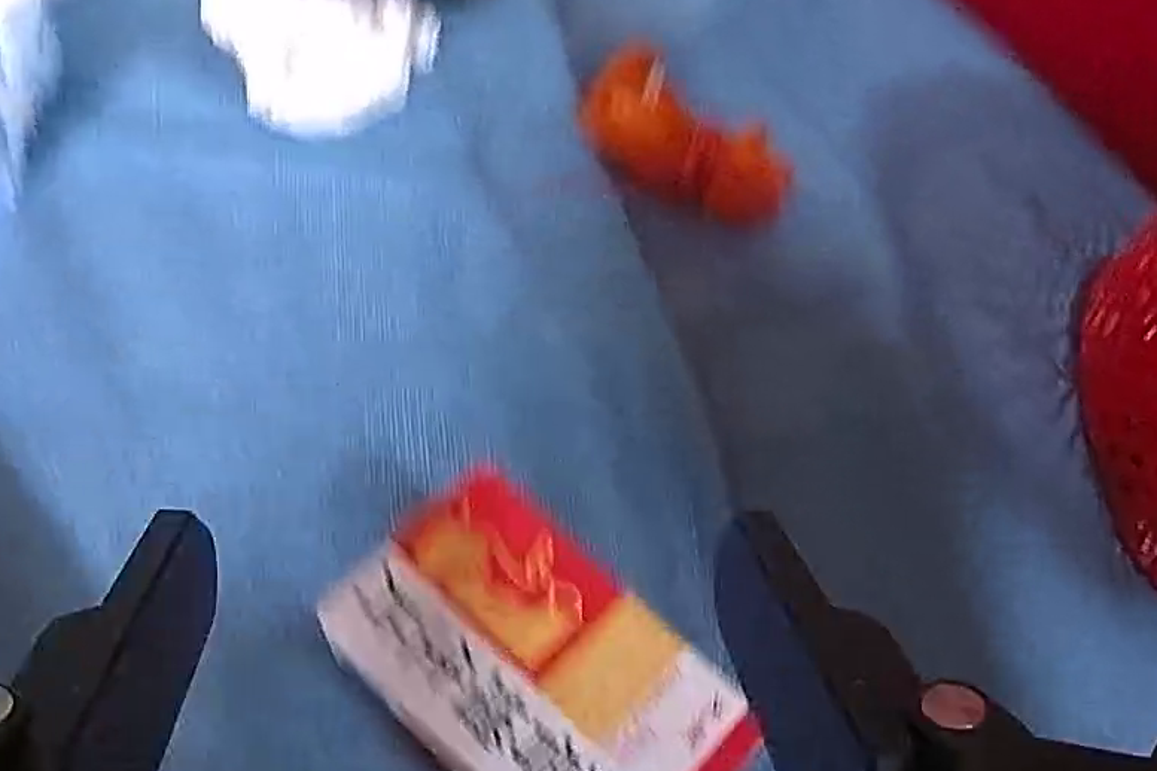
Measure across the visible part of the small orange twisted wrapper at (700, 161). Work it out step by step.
True size ≈ 7.4 cm
Edges: (589, 80), (776, 216)
Size in pixels = √((776 - 589)² + (216 - 80)²) = 231 px
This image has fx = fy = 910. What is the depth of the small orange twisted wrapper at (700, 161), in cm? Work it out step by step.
Distance = focal length · true size / size in pixels = 910 · 7.4 / 231 = 29.2 cm
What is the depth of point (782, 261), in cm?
27.9
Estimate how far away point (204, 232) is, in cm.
24.7
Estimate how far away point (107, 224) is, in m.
0.244
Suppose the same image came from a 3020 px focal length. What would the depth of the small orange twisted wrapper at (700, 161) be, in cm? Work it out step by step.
Distance = focal length · true size / size in pixels = 3020 · 7.4 / 231 = 96.7 cm
